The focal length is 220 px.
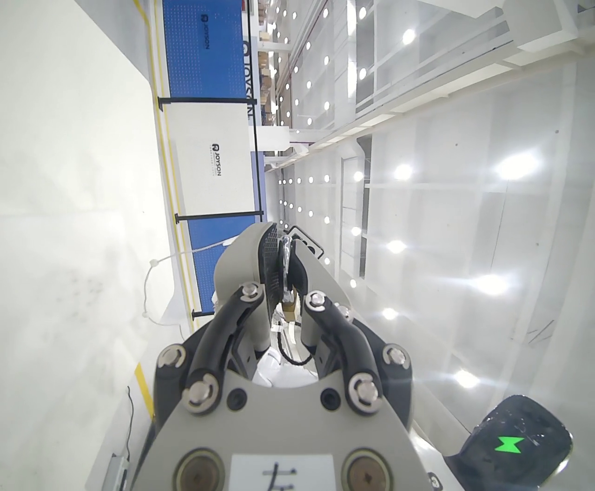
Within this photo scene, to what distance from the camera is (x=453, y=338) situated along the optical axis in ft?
17.53

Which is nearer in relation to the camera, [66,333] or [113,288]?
[66,333]

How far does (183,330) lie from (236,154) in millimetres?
2563

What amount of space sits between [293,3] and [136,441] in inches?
495.33

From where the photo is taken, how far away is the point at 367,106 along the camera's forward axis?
22.177 ft

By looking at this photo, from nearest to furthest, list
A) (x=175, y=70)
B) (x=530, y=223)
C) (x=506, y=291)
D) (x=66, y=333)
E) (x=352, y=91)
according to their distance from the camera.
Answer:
1. (x=66, y=333)
2. (x=175, y=70)
3. (x=530, y=223)
4. (x=506, y=291)
5. (x=352, y=91)

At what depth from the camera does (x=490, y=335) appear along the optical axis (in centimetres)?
463.5

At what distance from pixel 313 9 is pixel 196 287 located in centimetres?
990.0

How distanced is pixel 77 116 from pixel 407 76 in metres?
7.39

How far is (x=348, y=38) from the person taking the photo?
6709mm

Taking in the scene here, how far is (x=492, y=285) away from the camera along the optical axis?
4.52 m

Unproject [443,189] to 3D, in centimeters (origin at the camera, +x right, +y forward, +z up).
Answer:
(367.6, 513.8, 132.5)

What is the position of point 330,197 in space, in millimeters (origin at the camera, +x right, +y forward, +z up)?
(1654, 8757, 1910)

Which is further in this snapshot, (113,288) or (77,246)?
(113,288)

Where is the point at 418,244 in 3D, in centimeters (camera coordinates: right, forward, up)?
(348.3, 588.1, 2.7)

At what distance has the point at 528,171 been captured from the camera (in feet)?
12.20

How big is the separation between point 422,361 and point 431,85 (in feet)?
22.71

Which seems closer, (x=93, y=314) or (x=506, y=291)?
(x=93, y=314)

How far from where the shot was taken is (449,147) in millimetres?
4898

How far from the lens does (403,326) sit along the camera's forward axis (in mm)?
6615

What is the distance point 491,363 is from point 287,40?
12.70 metres

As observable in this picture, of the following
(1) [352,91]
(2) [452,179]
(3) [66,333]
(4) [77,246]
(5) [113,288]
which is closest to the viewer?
(3) [66,333]

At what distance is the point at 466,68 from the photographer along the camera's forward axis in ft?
12.12
